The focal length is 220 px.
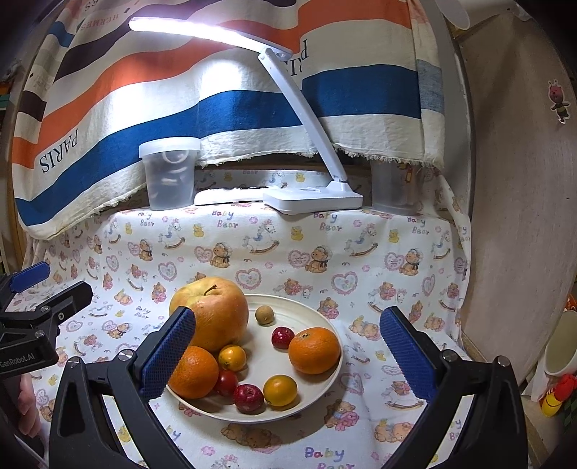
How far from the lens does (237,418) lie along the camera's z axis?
12.4 centimetres

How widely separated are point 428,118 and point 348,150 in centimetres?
11.2

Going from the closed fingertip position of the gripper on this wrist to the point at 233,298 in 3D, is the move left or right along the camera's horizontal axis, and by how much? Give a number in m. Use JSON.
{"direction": "left", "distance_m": 0.054}

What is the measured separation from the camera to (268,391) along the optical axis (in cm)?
14.8

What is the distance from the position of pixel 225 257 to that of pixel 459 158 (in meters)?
0.386

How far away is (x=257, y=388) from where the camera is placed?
156mm

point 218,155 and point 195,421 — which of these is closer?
point 195,421

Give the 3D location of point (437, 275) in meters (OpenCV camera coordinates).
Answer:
(0.218, 0.046, 0.268)

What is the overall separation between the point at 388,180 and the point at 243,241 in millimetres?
213

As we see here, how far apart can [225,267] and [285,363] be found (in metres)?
0.151

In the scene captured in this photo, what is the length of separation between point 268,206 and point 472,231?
0.301m

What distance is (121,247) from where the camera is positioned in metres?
0.290

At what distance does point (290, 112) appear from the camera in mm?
321

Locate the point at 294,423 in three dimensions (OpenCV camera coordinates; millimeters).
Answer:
(5, 148, 139)

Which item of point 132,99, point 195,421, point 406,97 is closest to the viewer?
point 195,421

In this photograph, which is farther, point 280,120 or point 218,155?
point 280,120

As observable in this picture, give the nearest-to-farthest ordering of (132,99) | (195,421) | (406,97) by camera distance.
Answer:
(195,421), (406,97), (132,99)

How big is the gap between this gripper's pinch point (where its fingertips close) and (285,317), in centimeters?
15.7

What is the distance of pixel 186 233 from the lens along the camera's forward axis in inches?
10.94

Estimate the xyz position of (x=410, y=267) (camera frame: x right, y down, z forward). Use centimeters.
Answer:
(16.5, 3.2, 26.5)

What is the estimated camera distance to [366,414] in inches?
5.61

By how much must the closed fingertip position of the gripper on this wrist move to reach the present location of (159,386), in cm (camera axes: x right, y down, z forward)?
(-5.1, 1.9, -6.8)

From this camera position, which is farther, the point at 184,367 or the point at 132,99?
the point at 132,99

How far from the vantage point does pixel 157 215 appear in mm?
277

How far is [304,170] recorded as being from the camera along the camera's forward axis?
36.2cm

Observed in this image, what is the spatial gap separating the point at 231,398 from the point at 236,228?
0.642ft

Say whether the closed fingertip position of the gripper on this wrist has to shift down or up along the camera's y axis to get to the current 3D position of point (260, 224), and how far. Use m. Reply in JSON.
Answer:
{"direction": "up", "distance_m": 0.060}
